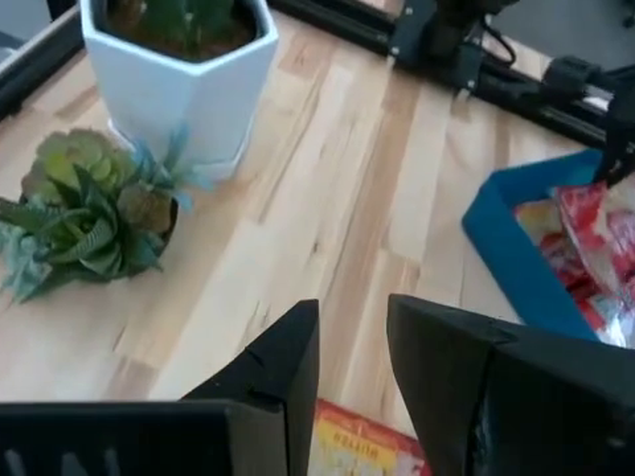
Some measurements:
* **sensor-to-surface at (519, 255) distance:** 400 millimetres
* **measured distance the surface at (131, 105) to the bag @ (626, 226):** 456 millimetres
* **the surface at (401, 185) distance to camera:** 479 millimetres
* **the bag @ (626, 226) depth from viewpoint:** 417 millimetres
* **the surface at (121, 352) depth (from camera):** 308 millimetres
